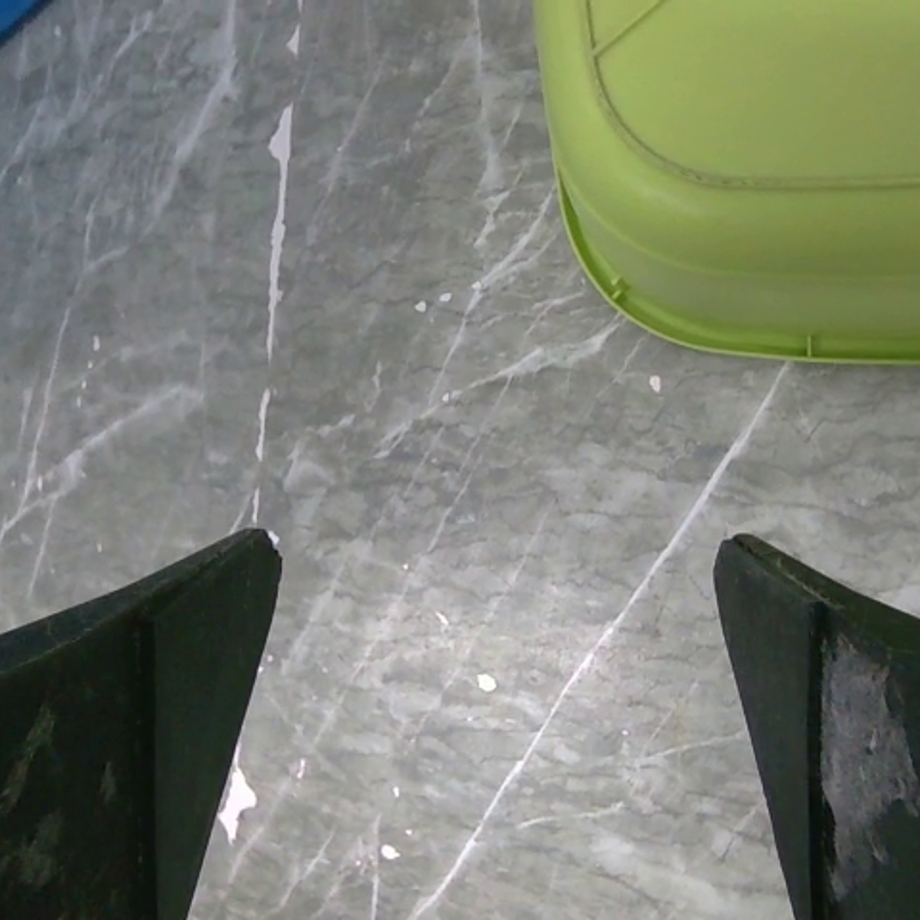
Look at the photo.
Looking down from my wrist, is the lime-green plastic tub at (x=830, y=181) off to my left? Return a boolean. False
How much farther forward along the approach axis is the lime-green plastic tub than the fingertips (cm)? 6.2
